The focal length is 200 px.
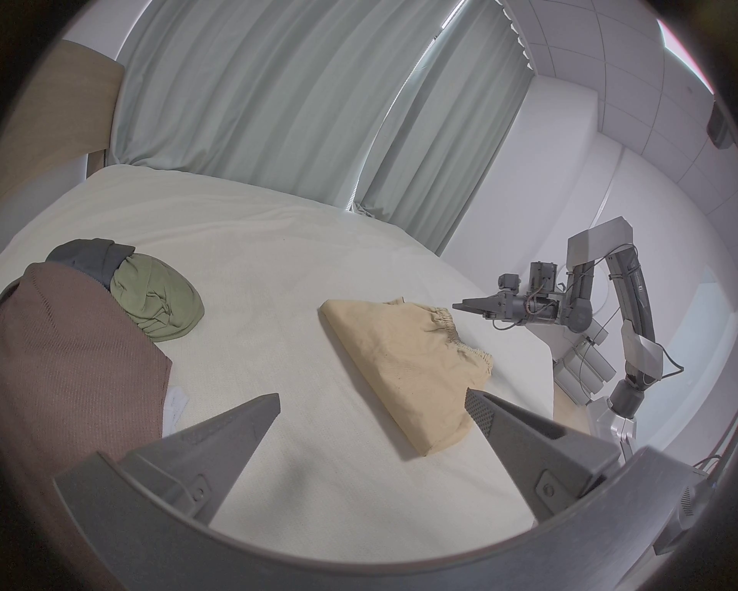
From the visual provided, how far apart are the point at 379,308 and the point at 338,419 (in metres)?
0.177

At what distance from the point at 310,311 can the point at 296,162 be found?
103.7 cm

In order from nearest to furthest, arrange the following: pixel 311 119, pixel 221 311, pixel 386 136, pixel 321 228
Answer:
pixel 221 311
pixel 321 228
pixel 311 119
pixel 386 136

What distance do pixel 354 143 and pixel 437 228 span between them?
49.25 inches

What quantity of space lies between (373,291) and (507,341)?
0.524 meters

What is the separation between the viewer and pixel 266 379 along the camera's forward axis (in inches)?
7.50

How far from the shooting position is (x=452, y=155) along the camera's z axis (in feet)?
4.674

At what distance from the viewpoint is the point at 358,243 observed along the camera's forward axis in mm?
725

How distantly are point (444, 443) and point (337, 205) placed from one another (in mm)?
1357

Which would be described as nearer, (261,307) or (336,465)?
(336,465)

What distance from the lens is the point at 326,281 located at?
0.404 metres

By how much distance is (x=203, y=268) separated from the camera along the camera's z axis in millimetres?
264

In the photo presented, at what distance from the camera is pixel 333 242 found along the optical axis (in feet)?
2.008

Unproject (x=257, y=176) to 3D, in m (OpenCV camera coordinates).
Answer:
(-0.593, -0.637, 0.879)

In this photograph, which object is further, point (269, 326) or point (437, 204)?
point (437, 204)

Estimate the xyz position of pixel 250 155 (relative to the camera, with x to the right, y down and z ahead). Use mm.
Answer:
(-598, -713, 788)

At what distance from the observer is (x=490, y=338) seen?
1.793 feet

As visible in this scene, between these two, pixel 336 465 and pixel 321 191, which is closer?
pixel 336 465

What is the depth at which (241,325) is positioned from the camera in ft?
0.748

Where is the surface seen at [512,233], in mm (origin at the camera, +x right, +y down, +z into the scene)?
(1453, -628, 1691)

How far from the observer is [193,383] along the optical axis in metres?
0.145

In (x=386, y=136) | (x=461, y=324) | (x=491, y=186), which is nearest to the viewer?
(x=461, y=324)

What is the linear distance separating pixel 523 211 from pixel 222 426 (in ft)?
7.792
